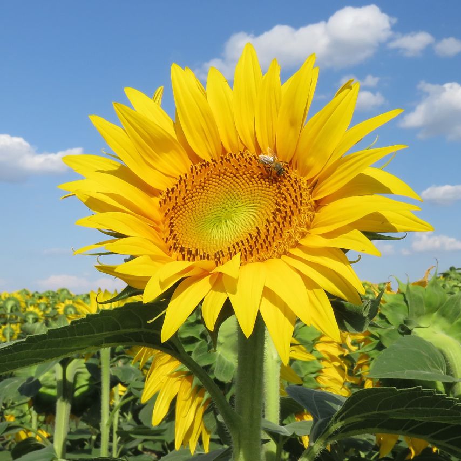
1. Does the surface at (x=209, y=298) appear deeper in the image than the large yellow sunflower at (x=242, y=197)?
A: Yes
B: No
B
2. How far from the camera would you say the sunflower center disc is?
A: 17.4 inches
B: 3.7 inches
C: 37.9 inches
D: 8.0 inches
A
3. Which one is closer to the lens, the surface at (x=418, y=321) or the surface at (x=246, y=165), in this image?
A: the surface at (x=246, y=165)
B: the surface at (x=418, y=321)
A
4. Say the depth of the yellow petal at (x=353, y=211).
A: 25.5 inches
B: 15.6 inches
B
